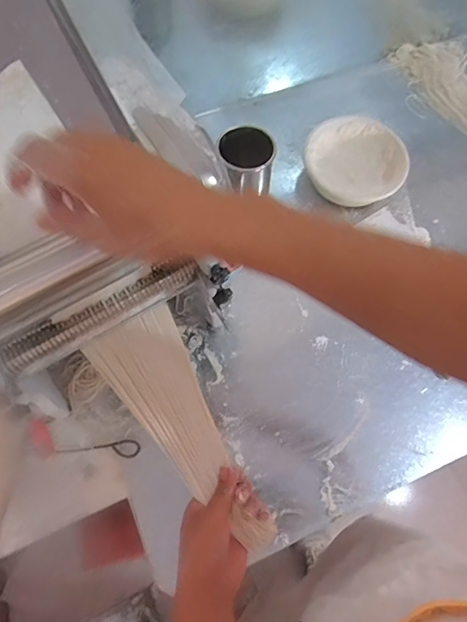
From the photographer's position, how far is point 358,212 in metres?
0.860

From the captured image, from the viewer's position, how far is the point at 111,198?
0.294m

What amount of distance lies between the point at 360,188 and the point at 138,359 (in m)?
0.564

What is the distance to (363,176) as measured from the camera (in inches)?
35.27

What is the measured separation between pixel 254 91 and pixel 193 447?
2.588 ft

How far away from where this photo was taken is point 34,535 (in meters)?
0.660

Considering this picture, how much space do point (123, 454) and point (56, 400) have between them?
0.130 metres

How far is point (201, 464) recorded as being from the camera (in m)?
0.544

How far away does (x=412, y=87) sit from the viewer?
100.3 cm

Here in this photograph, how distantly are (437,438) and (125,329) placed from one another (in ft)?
1.666

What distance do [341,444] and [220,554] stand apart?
284mm

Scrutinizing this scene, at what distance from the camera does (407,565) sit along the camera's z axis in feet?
1.945

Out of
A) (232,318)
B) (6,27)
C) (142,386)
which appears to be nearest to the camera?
(6,27)

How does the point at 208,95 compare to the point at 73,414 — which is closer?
the point at 73,414

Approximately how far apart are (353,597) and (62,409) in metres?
0.496

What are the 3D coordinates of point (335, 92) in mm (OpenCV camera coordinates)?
(234, -498, 1014)

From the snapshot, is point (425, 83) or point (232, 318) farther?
point (425, 83)

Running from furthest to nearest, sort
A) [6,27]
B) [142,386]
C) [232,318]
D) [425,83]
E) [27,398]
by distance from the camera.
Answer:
[425,83], [232,318], [27,398], [142,386], [6,27]

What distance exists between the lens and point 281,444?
69.1 centimetres

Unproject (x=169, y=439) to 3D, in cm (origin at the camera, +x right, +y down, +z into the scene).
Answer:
(-7.9, 16.2, 56.3)

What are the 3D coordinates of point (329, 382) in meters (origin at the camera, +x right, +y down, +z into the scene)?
(0.159, 0.119, 0.728)

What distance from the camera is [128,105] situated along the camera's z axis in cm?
45.3

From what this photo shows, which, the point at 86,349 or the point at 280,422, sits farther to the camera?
the point at 280,422
